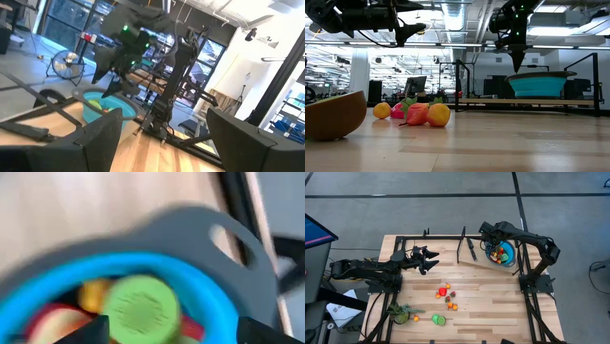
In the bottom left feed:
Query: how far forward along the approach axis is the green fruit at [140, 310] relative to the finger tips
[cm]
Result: 4.6
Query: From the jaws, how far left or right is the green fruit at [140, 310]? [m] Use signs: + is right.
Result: -0.016
